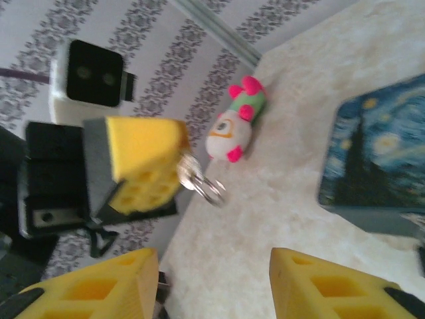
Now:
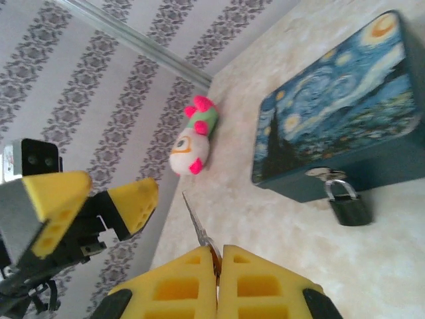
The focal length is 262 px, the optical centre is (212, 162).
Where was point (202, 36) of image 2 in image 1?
[262, 7]
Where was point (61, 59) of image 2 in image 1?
[105, 13]
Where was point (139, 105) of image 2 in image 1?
[179, 75]
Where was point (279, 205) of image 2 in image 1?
[335, 225]
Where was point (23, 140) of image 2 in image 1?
moved
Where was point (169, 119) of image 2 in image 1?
[208, 94]
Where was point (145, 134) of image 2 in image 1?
[181, 107]
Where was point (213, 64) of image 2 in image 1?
[265, 40]
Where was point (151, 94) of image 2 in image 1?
[194, 64]
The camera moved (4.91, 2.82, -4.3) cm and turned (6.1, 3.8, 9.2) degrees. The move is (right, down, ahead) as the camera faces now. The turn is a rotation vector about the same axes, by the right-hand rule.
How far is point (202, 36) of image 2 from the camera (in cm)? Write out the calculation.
In image 1: (262, 7)
Lens distortion: small
Without the rotation = (262, 7) rotated by (-6.1, -3.8, -9.2) degrees = (220, 39)
Parallax in x = 220 − 202 = 18 px
Pixels from centre = 220 − 212 = 8 px
Depth = (focal length × move right − pixels from centre × move ahead) ÷ parallax = (262 × 4.91 − 8 × (-4.3)) ÷ 18 = (1286.42 − (-34.4)) ÷ 18 = 1320.82 ÷ 18 = 73.4 cm
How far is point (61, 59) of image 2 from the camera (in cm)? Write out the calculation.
In image 1: (105, 13)
Lens distortion: small
Without the rotation = (105, 13) rotated by (-6.1, -3.8, -9.2) degrees = (70, 63)
Parallax in x = 70 − 61 = 9 px, too small to triangulate
Depth ≈ 70.5 cm
